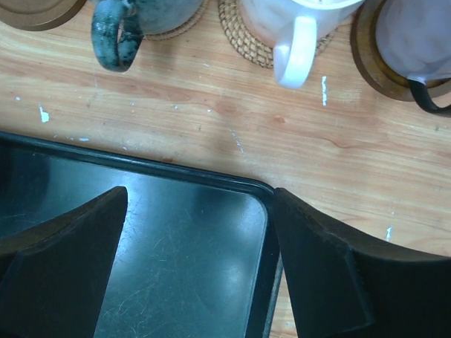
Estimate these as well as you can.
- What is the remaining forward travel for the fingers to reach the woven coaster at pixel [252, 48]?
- Around 154 mm forward.
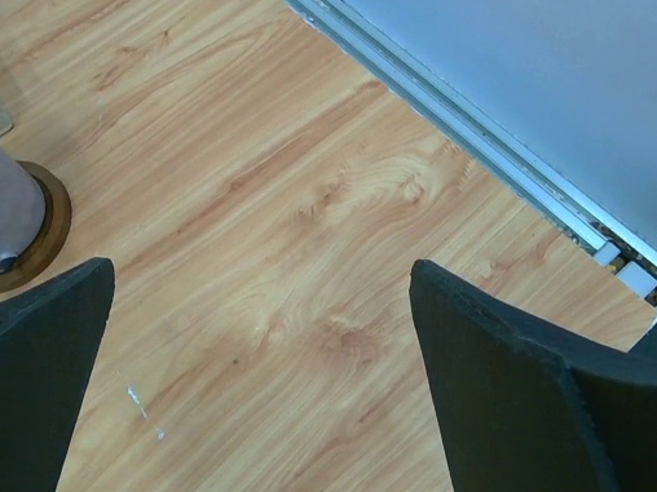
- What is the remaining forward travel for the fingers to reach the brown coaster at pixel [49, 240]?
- Around 142 mm forward.
